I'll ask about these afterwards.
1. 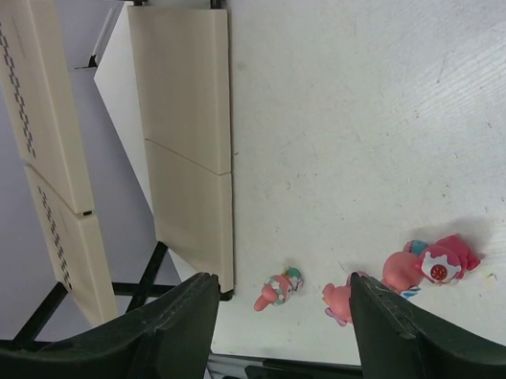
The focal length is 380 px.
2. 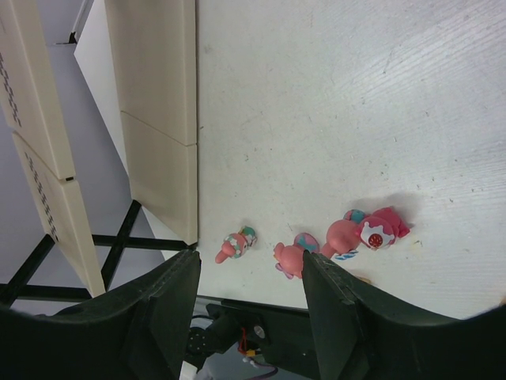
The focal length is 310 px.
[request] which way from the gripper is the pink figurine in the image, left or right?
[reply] Right
